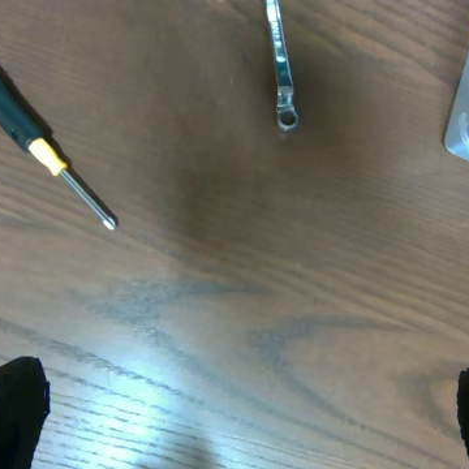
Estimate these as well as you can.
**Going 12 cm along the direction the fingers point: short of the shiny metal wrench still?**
yes

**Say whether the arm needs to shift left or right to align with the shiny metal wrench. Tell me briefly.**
Relative to the gripper, the shiny metal wrench is on the right.

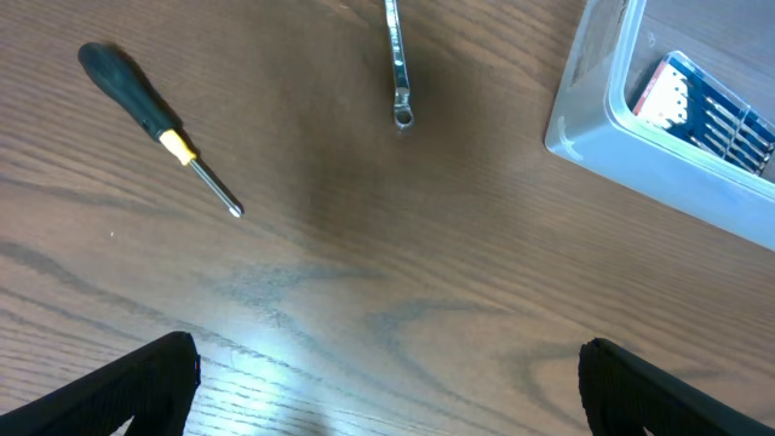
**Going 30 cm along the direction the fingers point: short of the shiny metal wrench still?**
no

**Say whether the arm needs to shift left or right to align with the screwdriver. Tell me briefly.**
Relative to the gripper, the screwdriver is on the left.

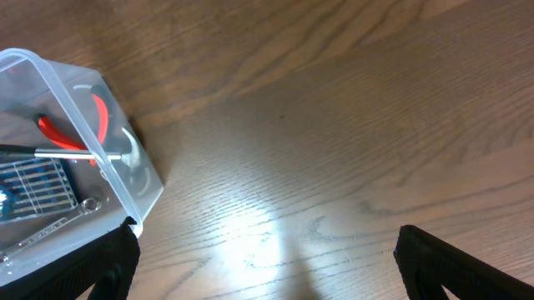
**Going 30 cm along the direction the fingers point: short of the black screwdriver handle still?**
no

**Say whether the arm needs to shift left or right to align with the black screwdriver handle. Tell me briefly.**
Relative to the gripper, the black screwdriver handle is on the left.

